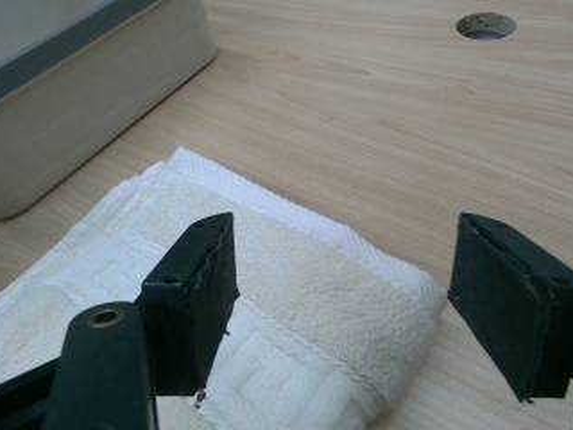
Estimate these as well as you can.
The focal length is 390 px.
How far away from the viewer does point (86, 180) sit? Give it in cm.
29.7 cm

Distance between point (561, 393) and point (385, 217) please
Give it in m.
0.159 m

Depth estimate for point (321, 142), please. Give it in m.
0.273 m

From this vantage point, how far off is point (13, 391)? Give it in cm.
6.1 cm

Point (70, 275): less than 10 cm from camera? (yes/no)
no

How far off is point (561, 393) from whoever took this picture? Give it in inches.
2.6 in

